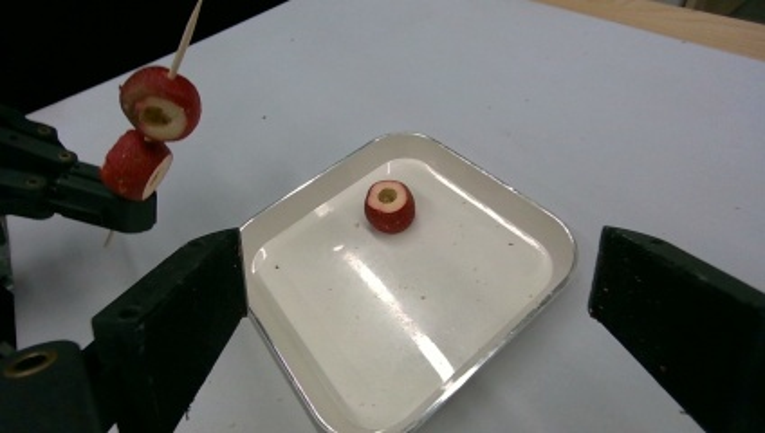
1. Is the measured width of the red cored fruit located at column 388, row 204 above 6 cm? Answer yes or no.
no
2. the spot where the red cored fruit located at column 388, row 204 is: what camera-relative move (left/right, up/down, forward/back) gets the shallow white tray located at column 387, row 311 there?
right by 0.1 cm / up by 5.6 cm / forward by 2.1 cm
